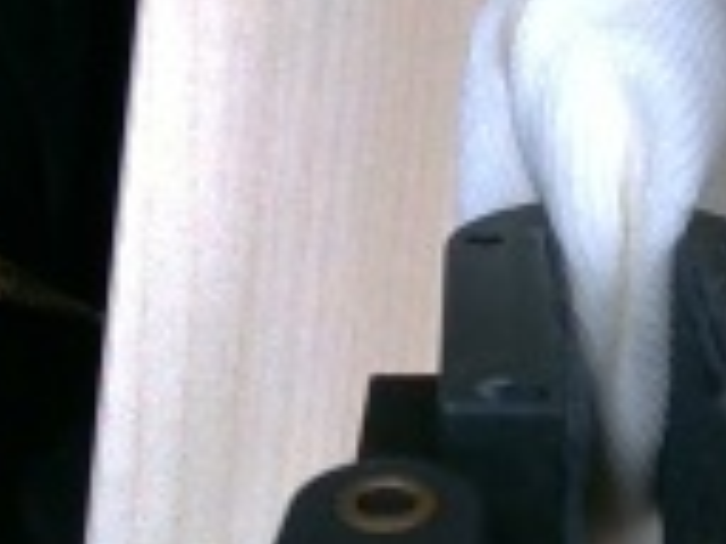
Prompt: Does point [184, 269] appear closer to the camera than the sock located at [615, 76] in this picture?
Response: No.

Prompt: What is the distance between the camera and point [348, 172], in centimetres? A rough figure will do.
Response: Around 19 cm.

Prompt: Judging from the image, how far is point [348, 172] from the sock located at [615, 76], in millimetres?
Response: Around 96 mm.

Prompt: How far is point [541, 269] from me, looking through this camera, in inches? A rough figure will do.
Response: Around 3 in.

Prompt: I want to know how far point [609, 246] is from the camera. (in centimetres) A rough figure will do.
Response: Around 9 cm.

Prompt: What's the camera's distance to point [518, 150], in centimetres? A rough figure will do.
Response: Around 10 cm.

